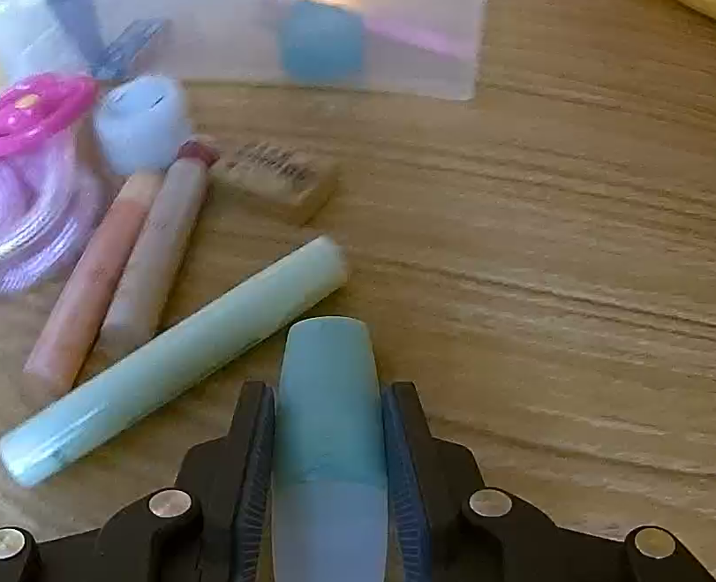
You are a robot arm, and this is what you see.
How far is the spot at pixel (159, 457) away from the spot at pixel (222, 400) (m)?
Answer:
0.023 m
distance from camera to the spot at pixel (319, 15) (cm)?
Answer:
19.3 cm
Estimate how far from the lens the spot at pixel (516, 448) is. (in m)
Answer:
0.125 m
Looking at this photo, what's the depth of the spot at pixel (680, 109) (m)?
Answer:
0.204 m
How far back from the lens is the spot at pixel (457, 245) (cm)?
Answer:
16.5 cm
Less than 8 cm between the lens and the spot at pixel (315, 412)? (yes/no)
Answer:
no
